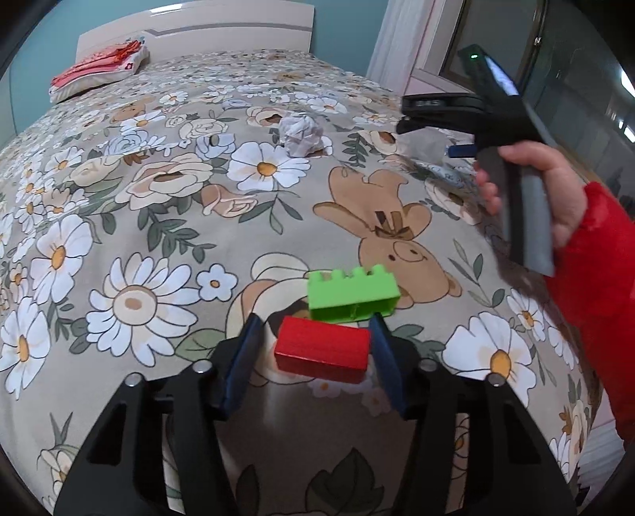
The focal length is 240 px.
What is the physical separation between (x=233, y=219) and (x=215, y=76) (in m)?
0.72

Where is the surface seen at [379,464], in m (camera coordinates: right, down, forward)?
(0.027, 0.085, 0.072)

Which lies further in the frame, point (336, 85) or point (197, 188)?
point (336, 85)

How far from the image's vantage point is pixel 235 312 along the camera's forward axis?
0.371 ft

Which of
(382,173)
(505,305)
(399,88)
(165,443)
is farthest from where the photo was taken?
(399,88)

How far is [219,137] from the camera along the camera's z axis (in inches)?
9.17

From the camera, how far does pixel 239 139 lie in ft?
0.78

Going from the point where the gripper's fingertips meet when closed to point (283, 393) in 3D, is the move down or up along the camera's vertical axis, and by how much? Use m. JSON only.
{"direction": "down", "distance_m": 0.021}

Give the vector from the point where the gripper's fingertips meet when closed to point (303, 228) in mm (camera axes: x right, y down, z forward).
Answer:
(-7, -56, 33)

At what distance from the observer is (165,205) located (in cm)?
15.5

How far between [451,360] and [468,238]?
129mm

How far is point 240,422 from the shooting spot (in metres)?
0.08

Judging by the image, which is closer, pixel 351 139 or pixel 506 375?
pixel 506 375

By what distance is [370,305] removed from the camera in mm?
113

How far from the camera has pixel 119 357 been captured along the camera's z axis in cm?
8.3

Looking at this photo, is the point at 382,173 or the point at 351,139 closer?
the point at 382,173

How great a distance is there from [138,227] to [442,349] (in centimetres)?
20.7

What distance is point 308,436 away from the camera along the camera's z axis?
8.0 centimetres

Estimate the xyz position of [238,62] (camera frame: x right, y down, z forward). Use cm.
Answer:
(-35.3, -91.5, 81.0)

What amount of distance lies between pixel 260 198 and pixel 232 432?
15.6 cm

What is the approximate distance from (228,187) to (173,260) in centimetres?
8.1

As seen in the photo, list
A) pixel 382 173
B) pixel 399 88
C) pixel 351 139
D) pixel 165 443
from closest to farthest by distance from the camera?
pixel 165 443, pixel 382 173, pixel 351 139, pixel 399 88

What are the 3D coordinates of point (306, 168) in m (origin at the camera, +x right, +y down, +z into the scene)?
(-0.008, -0.087, 0.218)

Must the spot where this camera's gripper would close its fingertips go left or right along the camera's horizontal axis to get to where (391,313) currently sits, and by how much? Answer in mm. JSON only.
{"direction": "right", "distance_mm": 41}

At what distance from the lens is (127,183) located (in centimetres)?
16.3

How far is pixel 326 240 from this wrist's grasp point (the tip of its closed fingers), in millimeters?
57

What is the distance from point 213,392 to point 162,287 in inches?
2.97
